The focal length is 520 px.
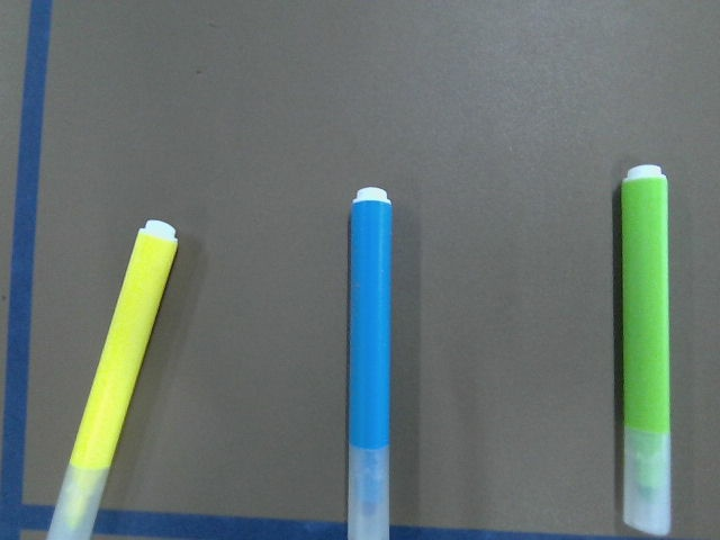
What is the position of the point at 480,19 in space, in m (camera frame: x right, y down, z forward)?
(0.050, -0.103, 0.215)

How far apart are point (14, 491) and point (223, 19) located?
21.7 cm

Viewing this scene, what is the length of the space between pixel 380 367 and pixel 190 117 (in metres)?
0.132

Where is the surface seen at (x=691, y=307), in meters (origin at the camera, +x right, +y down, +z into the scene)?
(0.129, 0.015, 0.201)

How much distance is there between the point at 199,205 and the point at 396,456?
5.14 inches

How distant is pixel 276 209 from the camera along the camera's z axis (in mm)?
216

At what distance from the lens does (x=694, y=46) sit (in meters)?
0.208

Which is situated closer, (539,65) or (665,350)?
(665,350)

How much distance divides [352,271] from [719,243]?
0.144 m

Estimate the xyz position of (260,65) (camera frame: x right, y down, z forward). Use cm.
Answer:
(-4.2, -8.6, 22.1)

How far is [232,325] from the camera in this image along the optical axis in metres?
0.214

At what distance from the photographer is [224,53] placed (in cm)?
22.2

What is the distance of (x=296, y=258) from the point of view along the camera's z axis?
21.4 cm

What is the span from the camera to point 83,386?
0.706 ft

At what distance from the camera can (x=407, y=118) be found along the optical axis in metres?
0.215

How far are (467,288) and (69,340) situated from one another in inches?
6.56

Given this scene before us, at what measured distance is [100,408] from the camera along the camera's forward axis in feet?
0.663

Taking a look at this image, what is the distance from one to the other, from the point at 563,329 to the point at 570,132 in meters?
0.079

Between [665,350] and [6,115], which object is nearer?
[665,350]

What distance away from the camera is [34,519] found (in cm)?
21.2

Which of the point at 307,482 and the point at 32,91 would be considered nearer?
the point at 307,482
